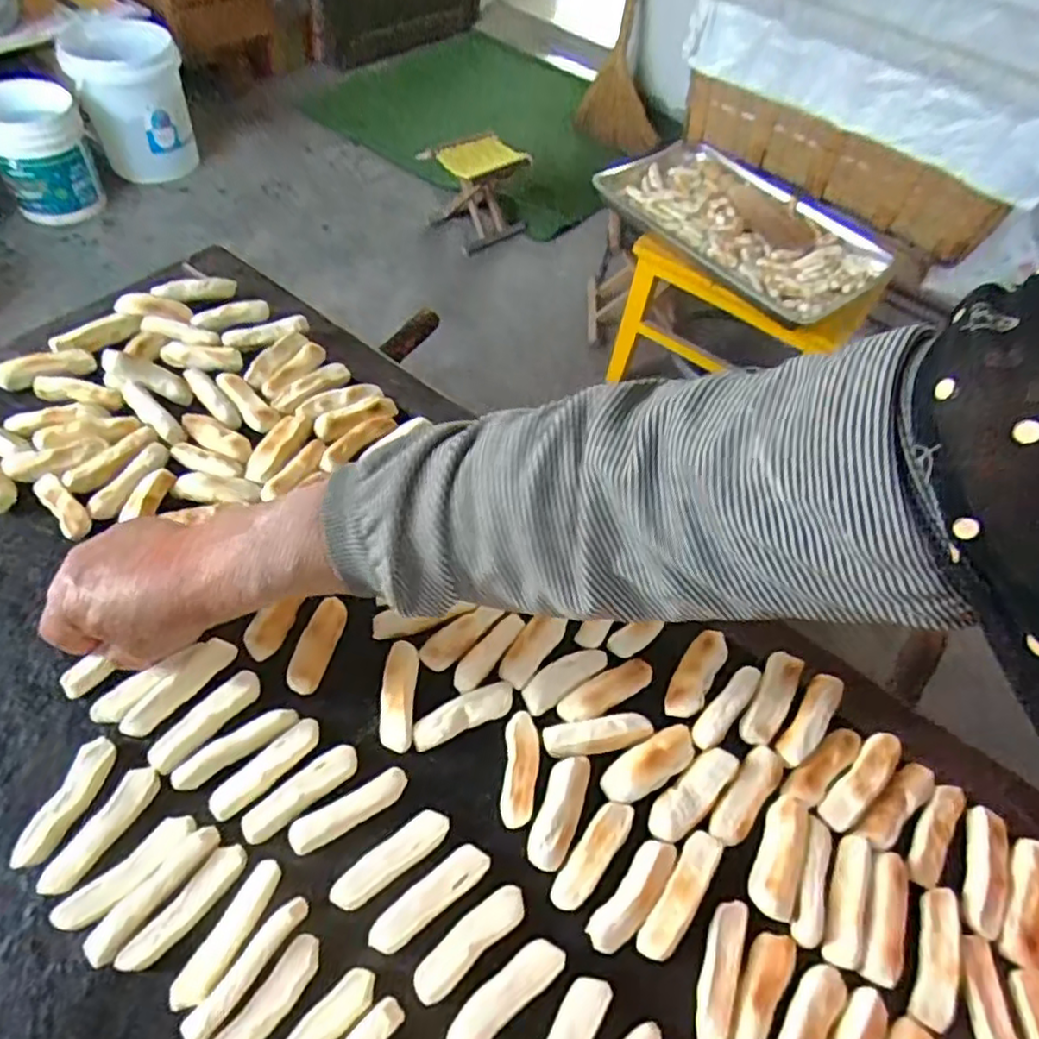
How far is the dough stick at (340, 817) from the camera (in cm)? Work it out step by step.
Endpoints: (289, 844), (407, 778)
Real size ~ 7.5 cm
Size in the image = sqrt((407 - 289)**2 + (844 - 778)**2) = 135 px
Focal length ~ 680 px
Distance = focal length * real size / size in the image = 680 * 7.5 / 135 = 37.8 cm
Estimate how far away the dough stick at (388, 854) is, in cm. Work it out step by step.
Endpoints: (333, 903), (446, 816)
Real size ~ 7.7 cm
Size in the image = sqrt((446 - 333)**2 + (903 - 816)**2) = 143 px
Distance = focal length * real size / size in the image = 680 * 7.7 / 143 = 36.6 cm
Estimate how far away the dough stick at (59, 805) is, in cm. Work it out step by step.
Endpoints: (110, 740), (19, 869)
Real size ~ 8.6 cm
Size in the image = sqrt((110 - 19)**2 + (869 - 740)**2) = 158 px
Distance = focal length * real size / size in the image = 680 * 8.6 / 158 = 37.0 cm
